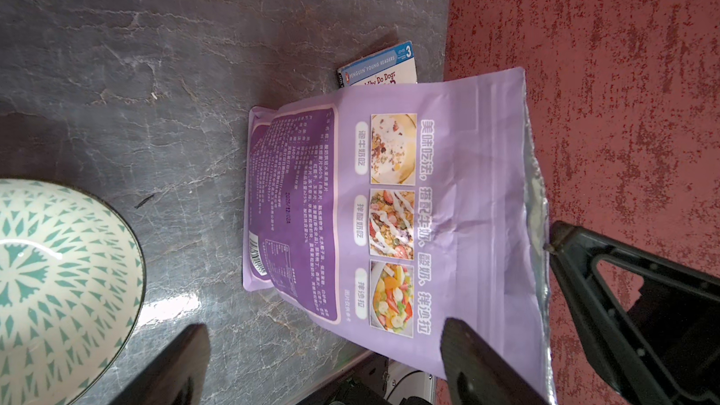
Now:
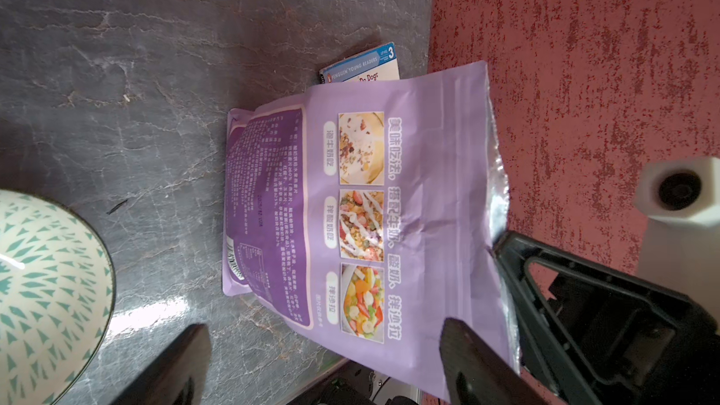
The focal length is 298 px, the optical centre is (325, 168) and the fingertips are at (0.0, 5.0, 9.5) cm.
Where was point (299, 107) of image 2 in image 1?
[330, 107]
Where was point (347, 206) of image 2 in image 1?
[378, 205]
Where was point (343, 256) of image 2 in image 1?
[372, 253]
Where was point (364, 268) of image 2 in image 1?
[393, 265]
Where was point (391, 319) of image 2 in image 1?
[420, 315]
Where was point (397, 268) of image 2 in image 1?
[427, 266]
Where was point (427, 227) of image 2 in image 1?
[460, 227]
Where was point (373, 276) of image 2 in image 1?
[402, 273]
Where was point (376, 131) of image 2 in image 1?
[408, 133]
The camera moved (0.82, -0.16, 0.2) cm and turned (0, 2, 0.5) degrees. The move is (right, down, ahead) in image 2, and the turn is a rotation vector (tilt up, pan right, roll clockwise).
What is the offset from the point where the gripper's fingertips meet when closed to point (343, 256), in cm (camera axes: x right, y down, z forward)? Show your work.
Same point in image 1: (372, 253)
Lens distortion: small, but non-square pixels can throw off triangulation
Estimated depth: about 16.9 cm
Right of the camera: about 1.0 cm
Down from the camera: about 4.7 cm
Offset = (right, down, depth) - fingertips = (1.0, 4.7, 16.9) - (0.0, 5.0, 9.5) = (1.0, -0.3, 7.4) cm
Between the fingers? no
